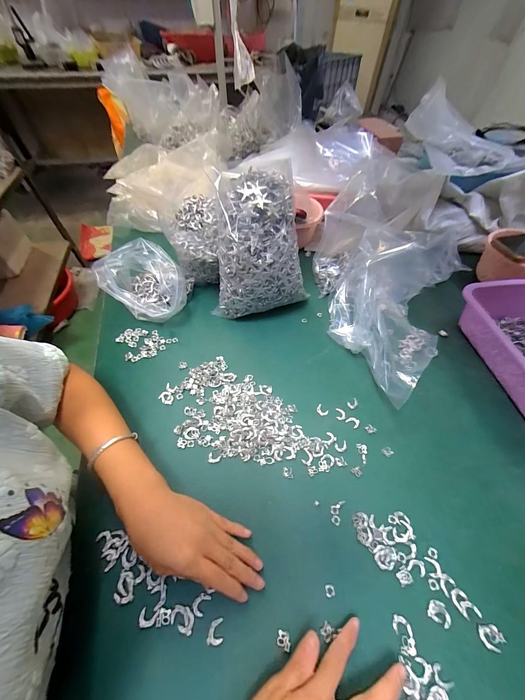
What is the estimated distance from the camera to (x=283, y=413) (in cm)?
40.4

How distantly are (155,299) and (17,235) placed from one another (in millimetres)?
1468

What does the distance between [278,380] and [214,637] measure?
0.306m

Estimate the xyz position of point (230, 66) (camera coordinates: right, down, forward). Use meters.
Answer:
(-0.175, -1.531, 1.412)

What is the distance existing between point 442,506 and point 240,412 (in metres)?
0.293

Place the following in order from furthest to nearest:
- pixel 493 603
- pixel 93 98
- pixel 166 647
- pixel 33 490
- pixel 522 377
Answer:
pixel 93 98 > pixel 522 377 > pixel 493 603 > pixel 166 647 > pixel 33 490

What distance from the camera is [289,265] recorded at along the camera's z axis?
438 mm

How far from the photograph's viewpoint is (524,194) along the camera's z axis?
21.81 inches

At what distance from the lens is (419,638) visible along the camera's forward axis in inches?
10.44

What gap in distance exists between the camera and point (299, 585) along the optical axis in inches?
11.29

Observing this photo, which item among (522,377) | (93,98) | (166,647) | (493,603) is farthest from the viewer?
(93,98)

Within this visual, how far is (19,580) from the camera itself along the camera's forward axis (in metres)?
0.169

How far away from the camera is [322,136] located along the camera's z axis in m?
0.764

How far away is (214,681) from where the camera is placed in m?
0.241

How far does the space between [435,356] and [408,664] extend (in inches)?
15.95

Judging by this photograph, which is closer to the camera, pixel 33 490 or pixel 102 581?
pixel 33 490

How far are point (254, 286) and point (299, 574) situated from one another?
391 millimetres

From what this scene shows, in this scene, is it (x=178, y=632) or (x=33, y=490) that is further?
(x=178, y=632)

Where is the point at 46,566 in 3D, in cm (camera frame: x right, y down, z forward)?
(-15.5, 15.5, 18.8)

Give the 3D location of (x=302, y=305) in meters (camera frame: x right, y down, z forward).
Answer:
(0.083, -0.093, 0.549)

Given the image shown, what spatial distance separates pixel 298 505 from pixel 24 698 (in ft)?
0.850

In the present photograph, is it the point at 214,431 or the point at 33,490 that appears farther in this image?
the point at 214,431

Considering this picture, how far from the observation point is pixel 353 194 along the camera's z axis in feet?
1.564
